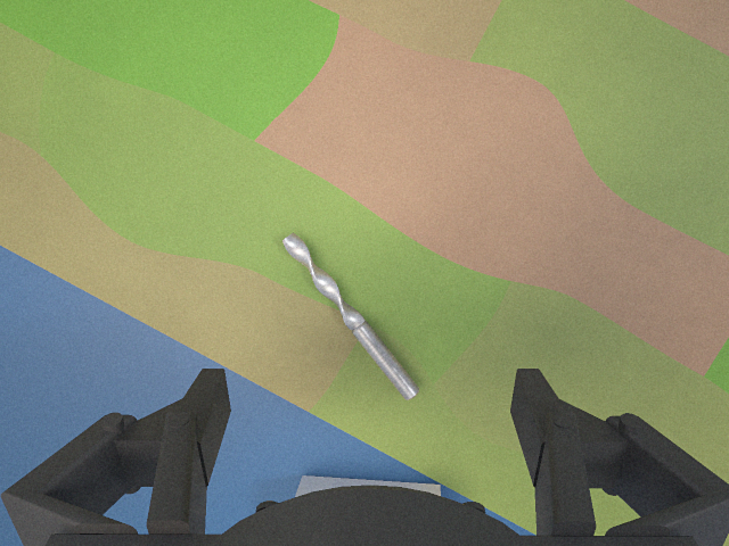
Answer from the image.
> What is the depth value of the point at (575, 149)?
(1) 14.3 inches
(2) 7.8 inches
(3) 26.4 inches
(4) 4.2 inches
(2) 7.8 inches
> What depth would a depth sensor at the camera report for the point at (705, 71)?
(1) 2.0 inches
(2) 7.4 inches
(3) 14.3 inches
(4) 3.8 inches
(2) 7.4 inches
> How far into the scene is the point at (401, 307), counting from the camera?
(1) 16.7 inches
(2) 8.5 inches
(3) 4.3 inches
(2) 8.5 inches
> Length of the straight line joining the point at (705, 71) and the point at (587, 206)?
(1) 4.6 inches
(2) 2.2 inches
(3) 3.2 inches
(2) 2.2 inches
> What depth would a depth sensor at the camera report for the point at (231, 7)?
(1) 20.4 inches
(2) 7.8 inches
(3) 12.6 inches
(4) 4.8 inches
(2) 7.8 inches
> The point at (231, 7) from the point at (533, 102), distance?
(1) 2.4 inches
(2) 4.2 inches
(3) 1.3 inches
(2) 4.2 inches
